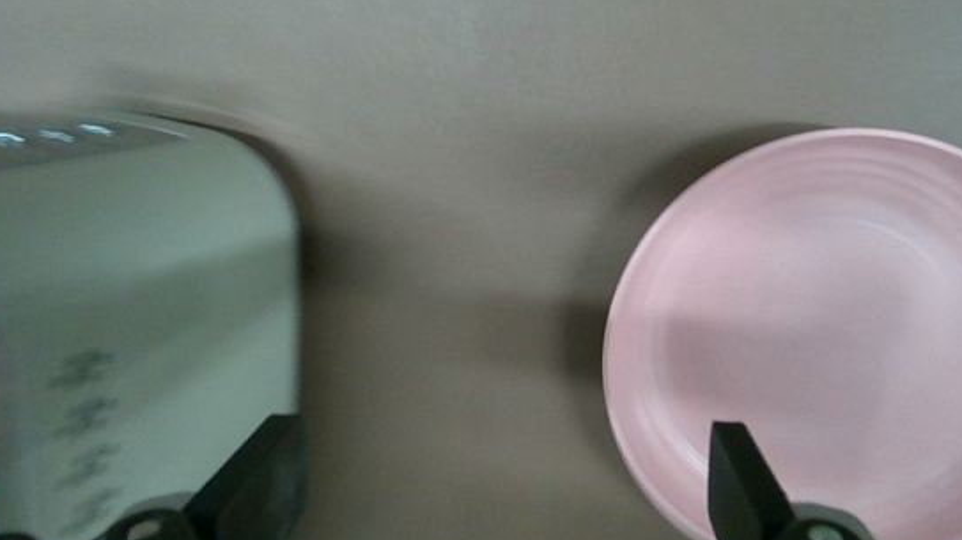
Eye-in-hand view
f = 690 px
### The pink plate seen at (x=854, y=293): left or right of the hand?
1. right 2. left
1

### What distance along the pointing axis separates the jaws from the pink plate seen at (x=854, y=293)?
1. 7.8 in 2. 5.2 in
2

